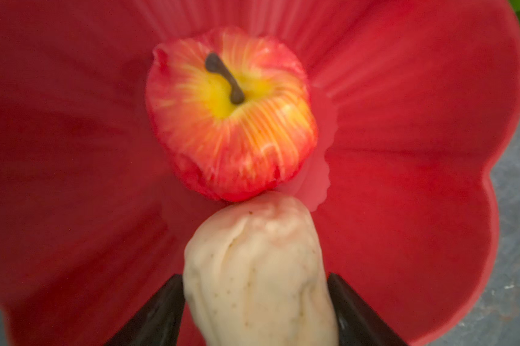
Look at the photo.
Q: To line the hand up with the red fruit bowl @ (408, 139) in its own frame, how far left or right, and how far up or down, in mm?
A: right 84 millimeters, then up 51 millimeters
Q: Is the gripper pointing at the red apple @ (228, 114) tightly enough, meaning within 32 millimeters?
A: no
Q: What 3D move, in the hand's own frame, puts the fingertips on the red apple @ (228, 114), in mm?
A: left 8 millimeters, then up 72 millimeters, then forward 5 millimeters
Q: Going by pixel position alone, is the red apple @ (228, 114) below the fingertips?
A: no
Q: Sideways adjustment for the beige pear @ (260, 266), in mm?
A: right 2 millimeters
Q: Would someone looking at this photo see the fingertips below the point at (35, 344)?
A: no
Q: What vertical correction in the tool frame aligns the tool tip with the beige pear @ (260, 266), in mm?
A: up 29 millimeters
